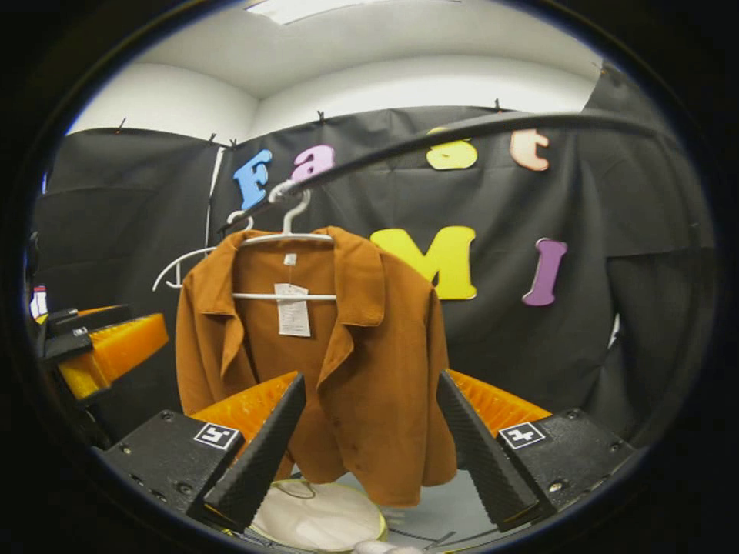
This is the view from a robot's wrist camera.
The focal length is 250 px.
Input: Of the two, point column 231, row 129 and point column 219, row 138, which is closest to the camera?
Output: Point column 219, row 138
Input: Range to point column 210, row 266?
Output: 314 millimeters
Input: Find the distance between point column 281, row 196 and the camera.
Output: 331 millimeters
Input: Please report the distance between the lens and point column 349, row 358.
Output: 330 millimeters
